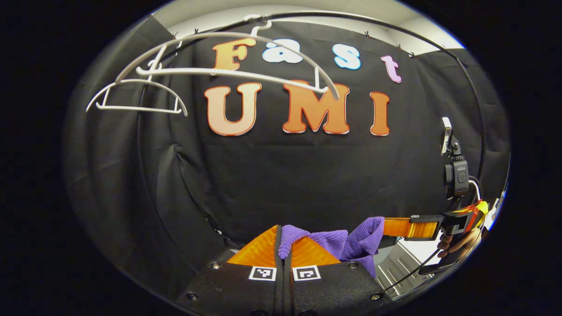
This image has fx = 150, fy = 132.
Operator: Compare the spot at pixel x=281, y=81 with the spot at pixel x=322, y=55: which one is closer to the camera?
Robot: the spot at pixel x=281, y=81
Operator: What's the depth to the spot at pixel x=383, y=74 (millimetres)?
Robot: 640mm
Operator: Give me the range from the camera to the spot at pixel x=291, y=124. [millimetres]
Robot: 735mm
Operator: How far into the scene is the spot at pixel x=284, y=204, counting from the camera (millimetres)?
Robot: 840mm
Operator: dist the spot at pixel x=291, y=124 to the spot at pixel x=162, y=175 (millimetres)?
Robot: 769mm
